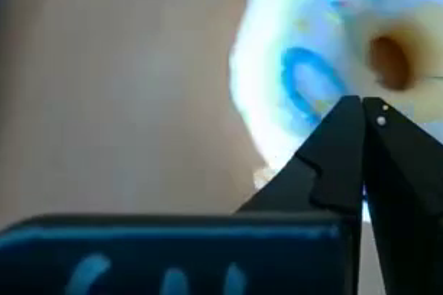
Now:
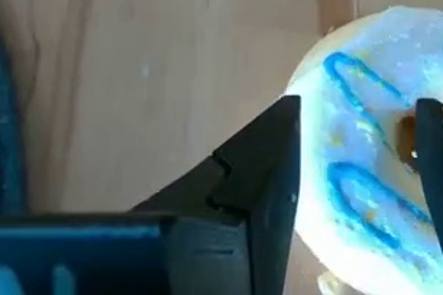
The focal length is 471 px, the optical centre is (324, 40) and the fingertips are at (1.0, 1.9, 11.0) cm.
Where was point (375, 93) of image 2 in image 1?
out of view
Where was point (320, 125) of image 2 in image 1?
[287, 7]
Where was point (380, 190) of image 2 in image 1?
[334, 83]
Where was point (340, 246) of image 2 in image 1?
[277, 129]
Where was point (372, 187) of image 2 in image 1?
[327, 79]
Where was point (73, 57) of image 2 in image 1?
out of view
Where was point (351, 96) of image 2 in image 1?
out of view
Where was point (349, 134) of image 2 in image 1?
[316, 22]
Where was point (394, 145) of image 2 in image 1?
[363, 51]
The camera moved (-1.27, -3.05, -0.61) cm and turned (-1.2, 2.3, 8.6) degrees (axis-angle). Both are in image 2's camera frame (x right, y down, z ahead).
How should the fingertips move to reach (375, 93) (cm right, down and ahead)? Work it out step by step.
Match in image 1: out of view, so can't triangulate
Depth by eye ≈ 12.7 cm
Right of the camera = (x − centre x) × depth ÷ focal length = (375 − 324) × 12.7 ÷ 471 = 1.4 cm
Down from the camera = (y − centre y) × depth ÷ focal length = (93 − 40) × 12.7 ÷ 471 = 1.4 cm
Offset = (right, down, depth) − fingertips = (1.4, 1.4, 12.7) − (1.0, 1.9, 11.0) = (0.4, -0.5, 1.7) cm
Would closing now pinch that exact spot? no
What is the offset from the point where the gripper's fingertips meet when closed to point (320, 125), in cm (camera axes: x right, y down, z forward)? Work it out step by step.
Match in image 1: (287, 7)
Lens distortion: small
Corrected for the turn = (287, 7) rotated by (1.2, -2.3, -8.6) degrees = (263, 4)
Disparity in y = 4 − 125 = -121 px
Pixels from centre = 4 − 40 = -36 px
Depth = (focal length × move down − pixels from centre × move ahead) ÷ disparity = (471 × (-3.05) − (-36) × (-0.61)) ÷ (-121) = (-1436.55 − 21.96) ÷ (-121) = -1458.51 ÷ (-121) = 12.1 cm
Right of the camera = (x − centre x) × depth ÷ focal length = (320 − 324) × 12.1 ÷ 471 = -0.1 cm
Down from the camera = (y − centre y) × depth ÷ focal length = (125 − 40) × 12.1 ÷ 471 = 2.2 cm
Offset = (right, down, depth) − fingertips = (-0.1, 2.2, 12.1) − (1.0, 1.9, 11.0) = (-1.1, 0.3, 1.1) cm
Would closing now pinch that exact spot? maybe
